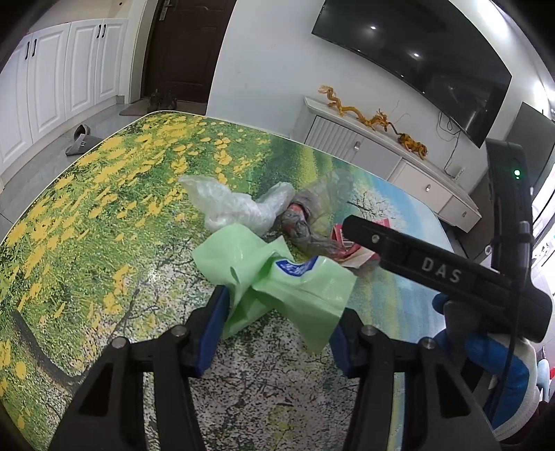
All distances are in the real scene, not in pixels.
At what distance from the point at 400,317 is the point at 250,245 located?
0.149 metres

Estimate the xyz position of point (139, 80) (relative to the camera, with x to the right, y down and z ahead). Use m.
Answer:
(-1.320, -1.499, 1.354)

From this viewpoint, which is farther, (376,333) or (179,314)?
(179,314)

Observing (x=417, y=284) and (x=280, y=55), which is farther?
(x=280, y=55)

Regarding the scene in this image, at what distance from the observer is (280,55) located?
92.3cm

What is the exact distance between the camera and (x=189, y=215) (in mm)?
166

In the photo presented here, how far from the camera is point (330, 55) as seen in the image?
0.887m

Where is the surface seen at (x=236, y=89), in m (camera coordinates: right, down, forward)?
(-0.240, -0.907, 1.103)

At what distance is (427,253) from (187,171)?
0.218 m

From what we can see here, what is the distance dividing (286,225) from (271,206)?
2.0 centimetres

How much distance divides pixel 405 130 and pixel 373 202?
1358mm

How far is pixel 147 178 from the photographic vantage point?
0.588ft

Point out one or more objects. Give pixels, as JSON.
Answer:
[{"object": "light green plastic bag", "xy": [267, 277]}, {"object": "crumpled clear plastic bag", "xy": [235, 208]}, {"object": "torn red carton", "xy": [346, 243]}, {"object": "slipper", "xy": [82, 139]}]

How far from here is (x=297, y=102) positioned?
3.753 ft

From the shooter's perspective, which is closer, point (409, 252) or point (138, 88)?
point (409, 252)

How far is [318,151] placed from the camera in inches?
13.08

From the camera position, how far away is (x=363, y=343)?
0.226 ft

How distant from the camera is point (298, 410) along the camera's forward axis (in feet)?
0.301
